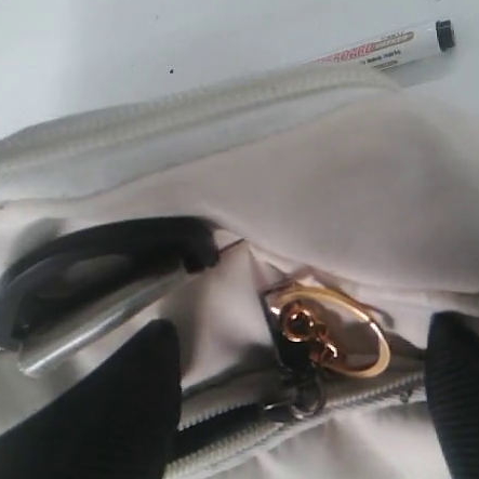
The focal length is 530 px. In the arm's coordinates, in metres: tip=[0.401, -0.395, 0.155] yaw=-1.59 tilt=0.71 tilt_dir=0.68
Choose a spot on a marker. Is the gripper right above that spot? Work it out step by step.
Marker: pixel (417, 42)
Spot straight below the gripper: (320, 353)
Offset right in the picture ≈ -0.004 m
Offset up in the picture ≈ 0.132 m
Picture right, in the arm's axes = (cos(yaw), sin(yaw)) = (cos(-1.59), sin(-1.59)) = (-0.019, -1.000)
Picture up, in the arm's axes = (-sin(yaw), cos(yaw)) = (1.000, -0.019)
Move = offset right · picture right + offset up · picture up = -0.004 · (-0.019, -1.000) + 0.132 · (1.000, -0.019) = (0.132, 0.001) m
Goal = tip + move = (0.401, -0.395) + (0.132, 0.001) = (0.533, -0.394) m
Distance to move = √(0.132² + 0.001²) = 0.132 m
Lined up (within 0.02 m)? 0.132 ≥ 0.02, so no
